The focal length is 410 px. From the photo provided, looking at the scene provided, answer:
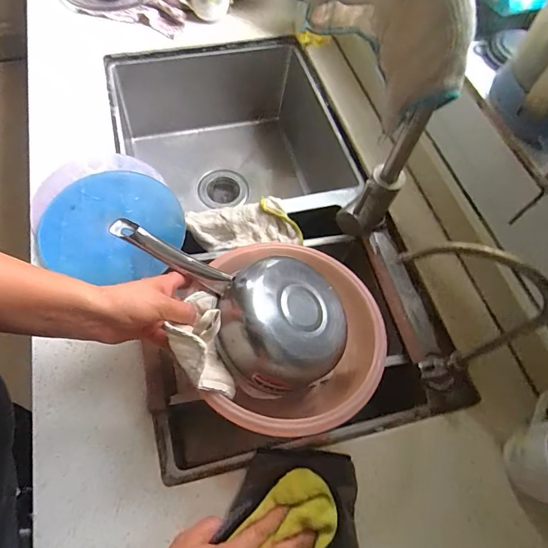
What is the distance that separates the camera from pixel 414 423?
1.668 ft

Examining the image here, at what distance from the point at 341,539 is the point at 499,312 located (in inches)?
13.94

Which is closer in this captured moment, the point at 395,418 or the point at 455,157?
the point at 395,418

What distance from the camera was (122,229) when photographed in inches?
18.24

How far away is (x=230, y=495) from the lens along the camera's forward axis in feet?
1.42

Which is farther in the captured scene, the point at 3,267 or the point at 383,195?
the point at 383,195

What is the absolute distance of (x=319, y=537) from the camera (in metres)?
0.42

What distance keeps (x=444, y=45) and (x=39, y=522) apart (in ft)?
1.99

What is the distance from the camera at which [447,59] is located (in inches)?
15.48

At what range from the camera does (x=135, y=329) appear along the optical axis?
0.40m

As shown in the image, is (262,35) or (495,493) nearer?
(495,493)

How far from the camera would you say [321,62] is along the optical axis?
795 millimetres

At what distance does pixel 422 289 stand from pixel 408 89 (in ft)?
0.90

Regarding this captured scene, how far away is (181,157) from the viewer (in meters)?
0.89

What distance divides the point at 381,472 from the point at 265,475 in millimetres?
139

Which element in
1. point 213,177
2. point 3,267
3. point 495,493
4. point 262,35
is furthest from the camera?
point 213,177

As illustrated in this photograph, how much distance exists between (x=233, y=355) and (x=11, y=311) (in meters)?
0.22

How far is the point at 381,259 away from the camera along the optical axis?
0.61 m

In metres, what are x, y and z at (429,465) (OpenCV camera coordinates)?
(0.171, 0.213, 0.490)

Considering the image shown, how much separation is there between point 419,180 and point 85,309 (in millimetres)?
507

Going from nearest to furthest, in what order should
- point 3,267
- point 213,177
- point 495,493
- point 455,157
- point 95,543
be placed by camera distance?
point 3,267
point 95,543
point 495,493
point 455,157
point 213,177

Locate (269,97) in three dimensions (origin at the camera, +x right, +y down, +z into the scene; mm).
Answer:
(-13, -368, 838)

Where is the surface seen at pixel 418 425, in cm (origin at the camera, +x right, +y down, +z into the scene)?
(16.5, 17.5, 50.7)
